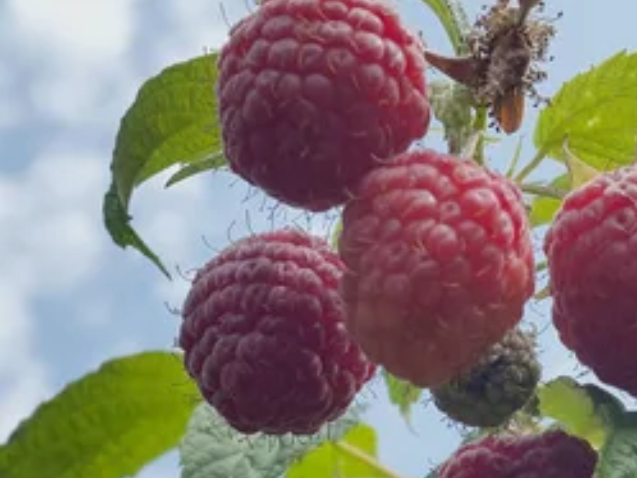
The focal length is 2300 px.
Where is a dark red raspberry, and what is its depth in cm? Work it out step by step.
Location: (433, 264)
Opposite edges: (418, 384), (448, 154)
Apparent span = √((448 − 418)² + (384 − 154)²) = 232 px
True span ≈ 2.1 cm
Distance = focal length × true span / apparent span = 2300 × 2.1 / 232 = 20.8 cm
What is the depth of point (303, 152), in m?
0.21
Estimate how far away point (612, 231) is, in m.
0.21
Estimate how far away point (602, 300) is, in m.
0.21
